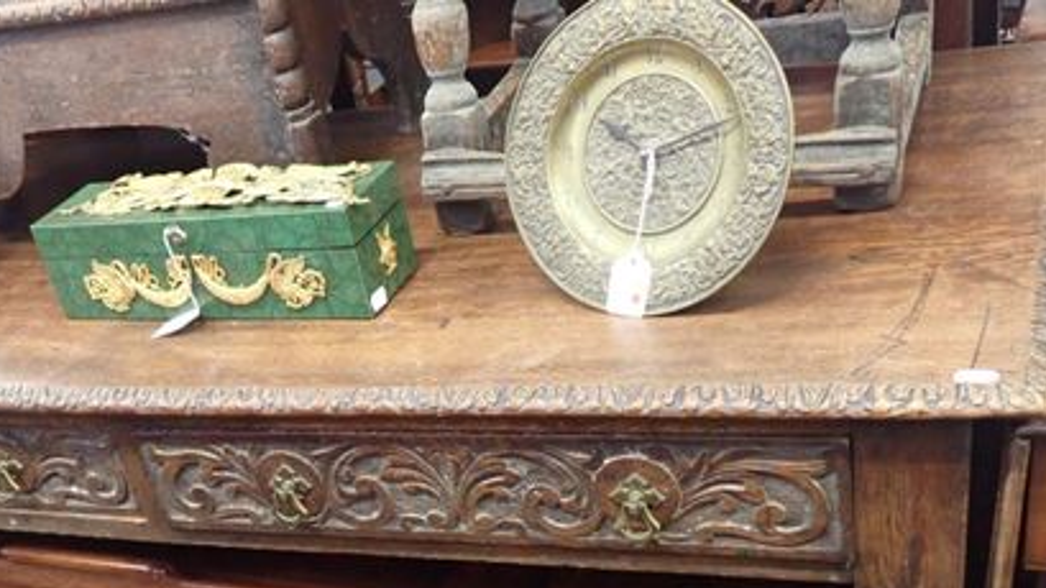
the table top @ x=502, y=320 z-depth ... 1.73m
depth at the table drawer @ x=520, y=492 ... 1.68m
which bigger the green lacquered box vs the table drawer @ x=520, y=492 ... The table drawer
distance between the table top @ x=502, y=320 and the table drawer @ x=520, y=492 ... 0.15m
